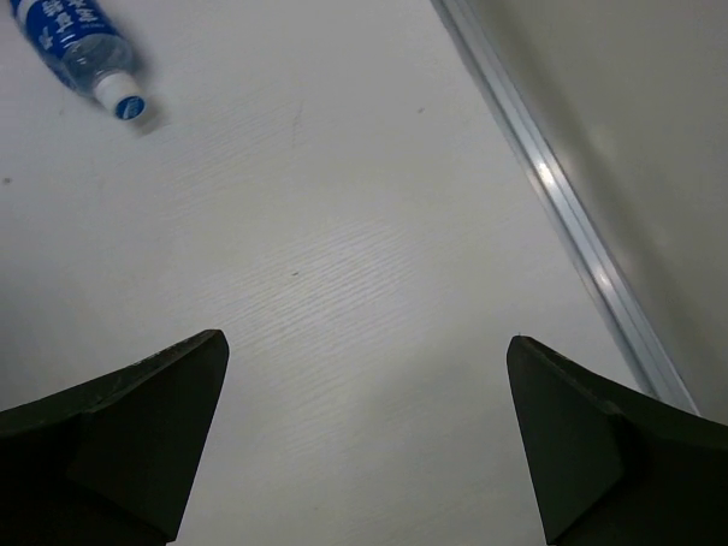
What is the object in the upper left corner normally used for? It is normally used for holding water or another drink.
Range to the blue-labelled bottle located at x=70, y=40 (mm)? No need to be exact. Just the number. 344
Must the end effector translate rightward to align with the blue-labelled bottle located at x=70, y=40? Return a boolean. False
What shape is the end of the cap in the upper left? Round
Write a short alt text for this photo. A clear plastic bottle with a blue label lies on a pale surface, with two dark gripper fingers in the foreground.
